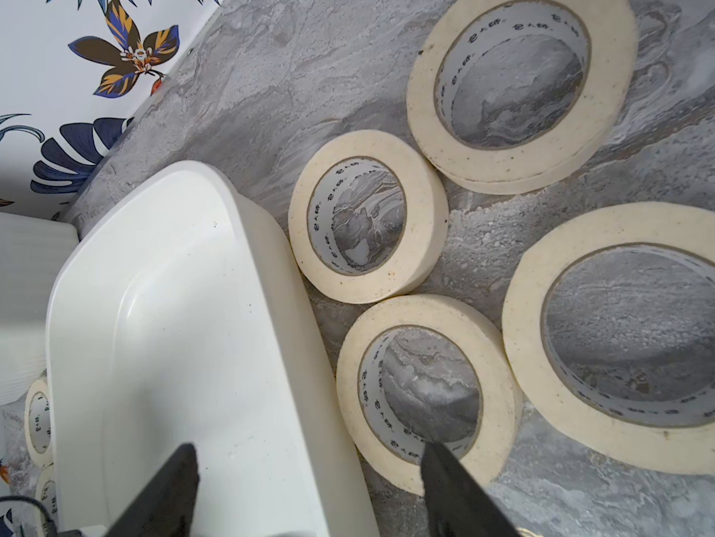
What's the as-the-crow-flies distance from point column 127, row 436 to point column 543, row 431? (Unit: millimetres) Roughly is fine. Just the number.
450

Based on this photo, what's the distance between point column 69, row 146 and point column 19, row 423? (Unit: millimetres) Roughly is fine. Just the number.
477

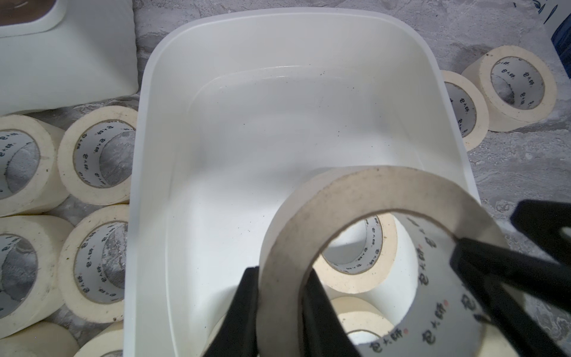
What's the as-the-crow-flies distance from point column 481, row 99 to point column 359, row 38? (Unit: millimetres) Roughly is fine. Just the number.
191

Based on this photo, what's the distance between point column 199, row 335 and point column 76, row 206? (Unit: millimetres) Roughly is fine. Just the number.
222

